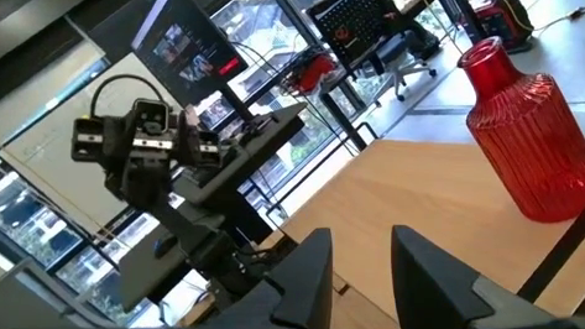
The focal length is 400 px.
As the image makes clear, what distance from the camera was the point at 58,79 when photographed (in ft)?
10.090

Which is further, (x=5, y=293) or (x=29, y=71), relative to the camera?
(x=29, y=71)

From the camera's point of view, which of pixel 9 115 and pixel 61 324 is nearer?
pixel 61 324

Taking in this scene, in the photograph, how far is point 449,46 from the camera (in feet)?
12.036

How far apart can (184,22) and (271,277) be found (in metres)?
1.307

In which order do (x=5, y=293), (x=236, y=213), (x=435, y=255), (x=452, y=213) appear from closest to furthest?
(x=435, y=255), (x=452, y=213), (x=236, y=213), (x=5, y=293)

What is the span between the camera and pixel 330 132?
3.327m

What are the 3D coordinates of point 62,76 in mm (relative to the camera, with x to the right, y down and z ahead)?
(-1680, -648, 3080)

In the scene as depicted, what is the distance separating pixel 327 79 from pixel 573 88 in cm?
147.1

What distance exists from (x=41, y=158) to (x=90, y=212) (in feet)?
1.652

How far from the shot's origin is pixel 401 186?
44.3 cm

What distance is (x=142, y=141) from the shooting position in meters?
0.528

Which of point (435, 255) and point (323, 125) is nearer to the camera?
point (435, 255)

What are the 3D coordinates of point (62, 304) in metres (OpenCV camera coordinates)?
(-1.180, 0.725, 2.128)

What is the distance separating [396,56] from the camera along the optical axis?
3.598 m

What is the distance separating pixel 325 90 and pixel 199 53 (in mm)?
1488

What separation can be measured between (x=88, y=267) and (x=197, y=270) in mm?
2888

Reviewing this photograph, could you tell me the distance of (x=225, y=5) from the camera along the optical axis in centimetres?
334.7

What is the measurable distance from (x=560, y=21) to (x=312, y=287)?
3.572 metres

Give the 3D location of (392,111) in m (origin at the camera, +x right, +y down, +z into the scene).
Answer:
(0.921, -0.479, 3.612)

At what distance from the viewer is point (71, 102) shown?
302.2 centimetres

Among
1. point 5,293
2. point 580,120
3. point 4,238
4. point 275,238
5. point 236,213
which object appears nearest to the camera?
point 275,238

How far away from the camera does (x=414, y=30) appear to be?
3614 millimetres
